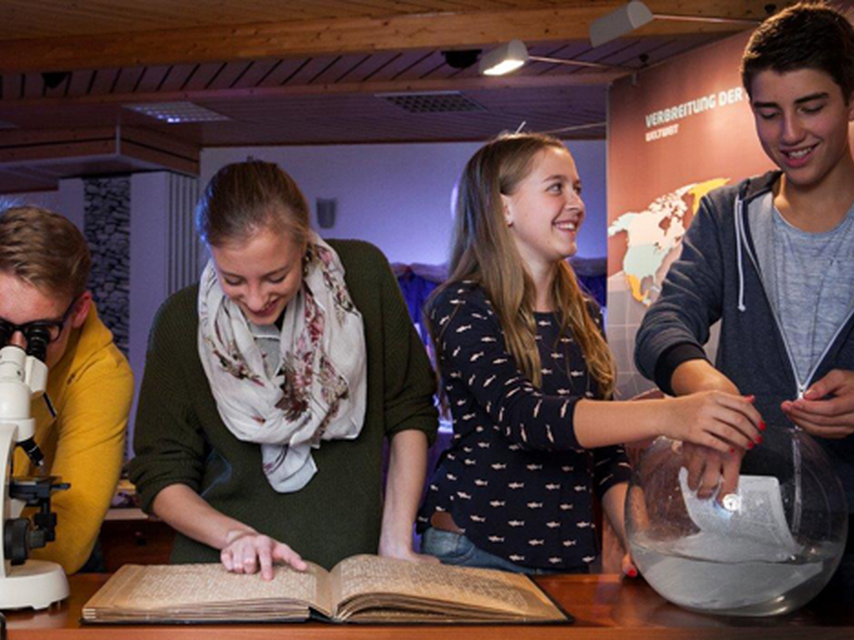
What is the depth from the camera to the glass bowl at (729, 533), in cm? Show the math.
Opposite edges: (625, 522), (847, 522)
Actual size parallel to the image plane ≈ 30.2 cm
Apparent size = 847 − 625 = 222 px
Focal length ≈ 1110 px
Distance from the camera = focal length × actual size / apparent size = 1110 × 30.2 / 222 = 151.0 cm
